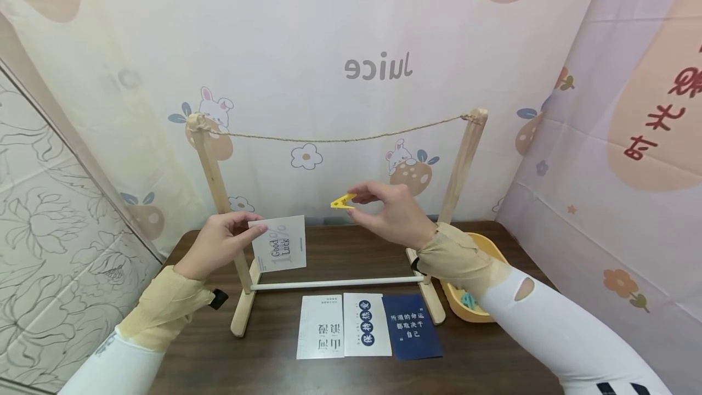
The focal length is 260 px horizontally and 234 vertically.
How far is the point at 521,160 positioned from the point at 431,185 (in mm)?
234

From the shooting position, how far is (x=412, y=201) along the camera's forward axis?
0.35 m

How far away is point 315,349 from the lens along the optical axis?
19.98 inches

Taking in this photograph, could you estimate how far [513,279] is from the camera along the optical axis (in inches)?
12.20

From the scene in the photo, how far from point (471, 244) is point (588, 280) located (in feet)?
1.46

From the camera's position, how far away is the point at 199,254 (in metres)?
0.36

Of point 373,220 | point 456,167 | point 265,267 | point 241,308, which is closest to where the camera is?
point 373,220

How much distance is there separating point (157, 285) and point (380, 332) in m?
0.42

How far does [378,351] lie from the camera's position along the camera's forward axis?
19.78 inches

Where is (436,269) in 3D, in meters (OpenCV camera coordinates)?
(0.124, 0.104, 0.335)

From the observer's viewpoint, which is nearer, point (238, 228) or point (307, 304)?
point (238, 228)

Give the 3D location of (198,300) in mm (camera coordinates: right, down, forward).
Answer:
(-199, 158, 356)

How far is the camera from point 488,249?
63.5 cm

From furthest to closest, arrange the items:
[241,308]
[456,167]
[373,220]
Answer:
1. [241,308]
2. [456,167]
3. [373,220]

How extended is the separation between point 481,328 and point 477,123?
46.1 cm

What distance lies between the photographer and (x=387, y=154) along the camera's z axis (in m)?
0.68

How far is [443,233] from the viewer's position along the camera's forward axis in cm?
32.9

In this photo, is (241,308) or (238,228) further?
(241,308)

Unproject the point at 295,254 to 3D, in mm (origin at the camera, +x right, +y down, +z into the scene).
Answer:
(-88, 119, 487)

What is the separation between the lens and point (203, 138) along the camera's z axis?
364mm

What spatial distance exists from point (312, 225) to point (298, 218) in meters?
0.43

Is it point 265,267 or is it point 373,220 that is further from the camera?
point 265,267

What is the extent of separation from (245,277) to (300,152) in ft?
1.22
